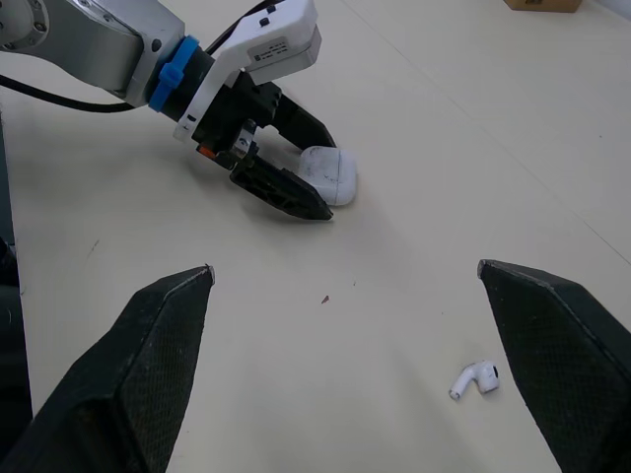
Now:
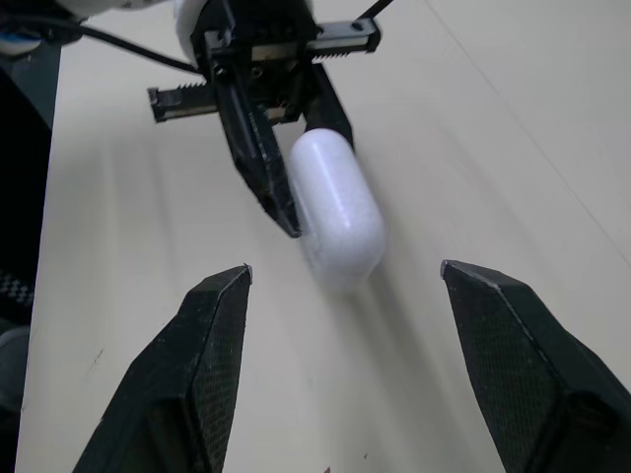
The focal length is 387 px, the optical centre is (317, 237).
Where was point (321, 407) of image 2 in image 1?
[336, 284]
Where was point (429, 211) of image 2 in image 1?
[382, 145]
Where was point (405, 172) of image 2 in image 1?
[357, 120]
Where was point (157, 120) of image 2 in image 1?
moved
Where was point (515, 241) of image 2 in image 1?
[449, 161]
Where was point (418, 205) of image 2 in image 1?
[373, 141]
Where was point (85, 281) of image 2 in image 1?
[86, 221]
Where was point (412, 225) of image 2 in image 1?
[372, 155]
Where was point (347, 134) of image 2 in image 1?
moved
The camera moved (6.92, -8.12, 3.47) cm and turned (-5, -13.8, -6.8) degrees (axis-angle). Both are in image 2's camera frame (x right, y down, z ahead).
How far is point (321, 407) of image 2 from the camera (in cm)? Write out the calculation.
Match in image 1: (336, 284)
Lens distortion: small
Without the rotation = (336, 284) rotated by (5, 13.8, 6.8) degrees = (428, 259)
Parallax in y = 259 − 407 = -148 px
Pixels from centre = 259 − 237 = 22 px
Depth = (focal length × move down − pixels from centre × move ahead) / parallax = (387 × (-8.12) − 22 × 3.47) / (-148) = (-3142.44 − 76.34) / (-148) = -3218.78 / (-148) = 21.7 cm
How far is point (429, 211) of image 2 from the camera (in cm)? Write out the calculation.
Match in image 1: (382, 145)
Lens distortion: small
Without the rotation = (382, 145) rotated by (5, 13.8, 6.8) degrees = (501, 115)
Parallax in y = 115 − 211 = -96 px
Pixels from centre = 115 − 237 = -122 px
Depth = (focal length × move down − pixels from centre × move ahead) / parallax = (387 × (-8.12) − (-122) × 3.47) / (-96) = (-3142.44 − (-423.34)) / (-96) = -2719.1 / (-96) = 28.3 cm
